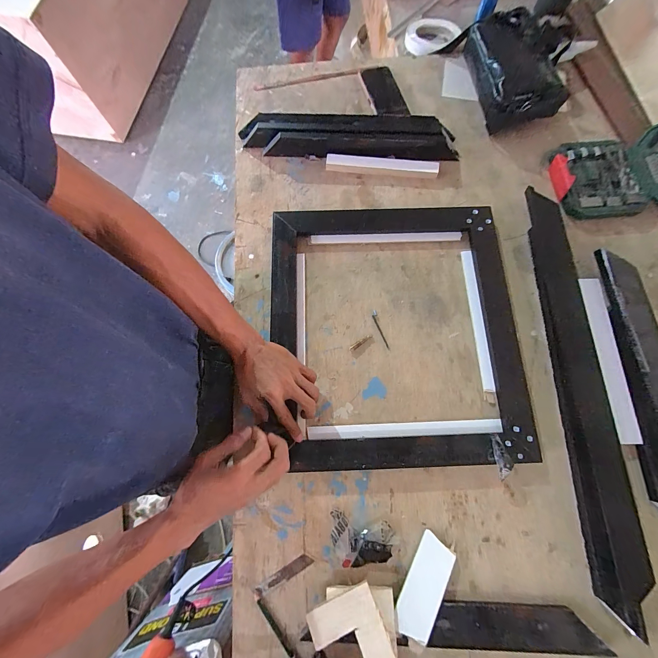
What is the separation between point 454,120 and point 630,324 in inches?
19.98

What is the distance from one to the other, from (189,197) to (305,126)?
4.181 feet

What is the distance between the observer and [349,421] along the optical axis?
46.4cm

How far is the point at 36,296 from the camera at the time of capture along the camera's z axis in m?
0.19

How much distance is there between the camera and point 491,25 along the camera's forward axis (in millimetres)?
542

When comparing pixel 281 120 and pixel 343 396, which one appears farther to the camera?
pixel 281 120

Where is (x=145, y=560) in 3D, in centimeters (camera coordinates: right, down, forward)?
(-19.9, 25.2, 30.6)

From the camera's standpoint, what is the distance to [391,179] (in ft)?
1.86

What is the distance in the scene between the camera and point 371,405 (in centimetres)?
47.3

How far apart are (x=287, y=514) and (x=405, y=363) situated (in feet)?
1.00

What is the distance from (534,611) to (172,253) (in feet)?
2.24

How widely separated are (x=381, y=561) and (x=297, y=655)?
163 mm

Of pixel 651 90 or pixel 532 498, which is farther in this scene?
pixel 651 90

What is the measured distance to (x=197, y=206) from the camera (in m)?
1.55

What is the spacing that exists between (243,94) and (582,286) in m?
0.80

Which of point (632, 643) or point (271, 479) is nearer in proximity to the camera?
point (271, 479)

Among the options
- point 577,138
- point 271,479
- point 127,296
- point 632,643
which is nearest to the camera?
point 127,296

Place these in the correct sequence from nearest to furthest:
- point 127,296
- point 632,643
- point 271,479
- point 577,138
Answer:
point 127,296
point 271,479
point 632,643
point 577,138

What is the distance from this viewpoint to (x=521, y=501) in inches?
16.92

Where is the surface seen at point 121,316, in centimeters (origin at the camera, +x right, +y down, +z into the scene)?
(-19.8, -1.2, 26.9)

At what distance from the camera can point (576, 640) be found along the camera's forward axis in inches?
14.62

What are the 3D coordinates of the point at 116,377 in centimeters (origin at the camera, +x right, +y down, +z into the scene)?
(-18.7, 4.2, 24.9)

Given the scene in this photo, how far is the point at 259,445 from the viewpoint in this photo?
36.7 cm
